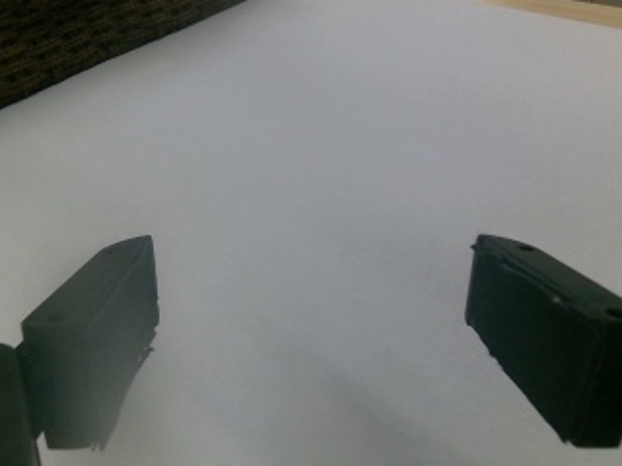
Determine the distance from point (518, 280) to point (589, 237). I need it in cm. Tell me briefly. Just about 13.9 cm.
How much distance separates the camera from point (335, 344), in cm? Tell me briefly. Somewhere near 16.2 cm.
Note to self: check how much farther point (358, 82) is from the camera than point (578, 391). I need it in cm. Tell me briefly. Point (358, 82) sits 22.5 cm further back.
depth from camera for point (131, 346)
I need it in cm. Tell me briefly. Depth: 7.9 cm.
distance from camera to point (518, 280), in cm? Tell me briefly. Roughly 8.4 cm.
